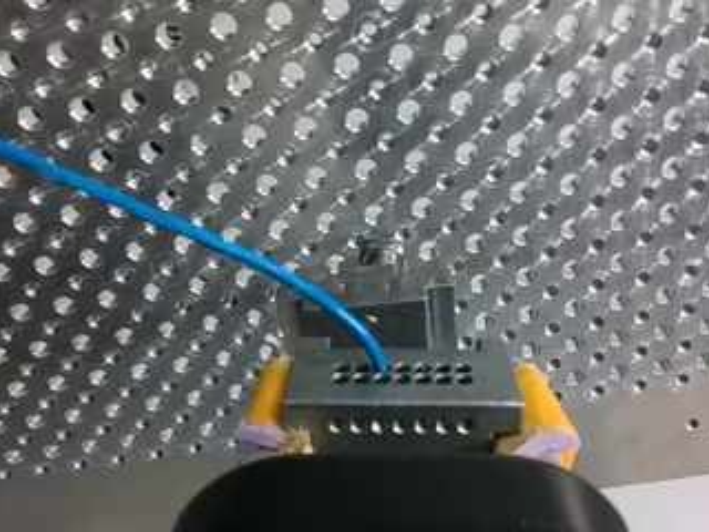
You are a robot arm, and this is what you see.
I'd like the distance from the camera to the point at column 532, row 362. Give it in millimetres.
That's 309 mm.
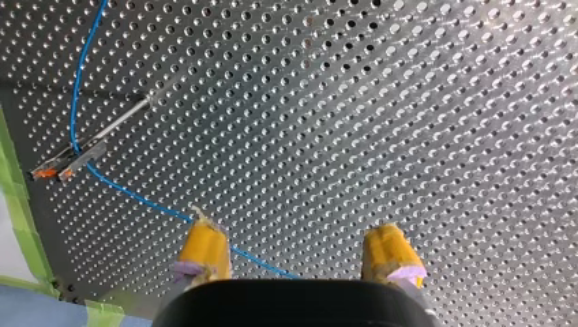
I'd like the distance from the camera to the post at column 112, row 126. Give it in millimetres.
That's 405 mm.
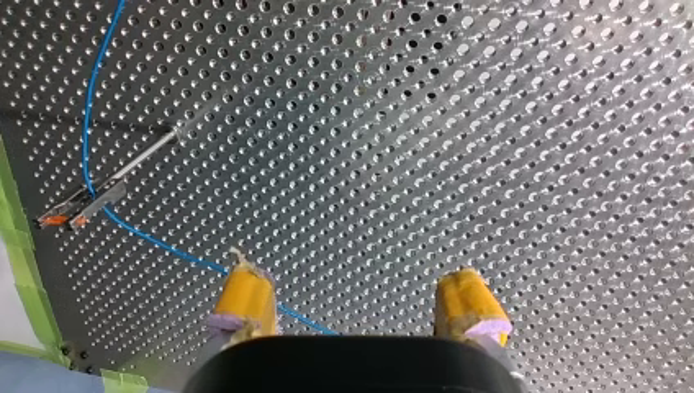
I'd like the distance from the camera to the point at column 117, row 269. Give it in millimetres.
That's 590 mm.
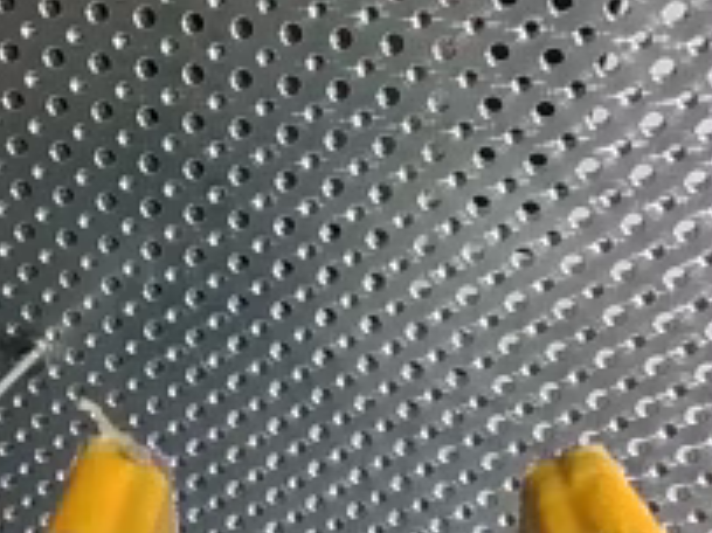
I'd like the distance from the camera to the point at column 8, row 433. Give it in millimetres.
That's 520 mm.
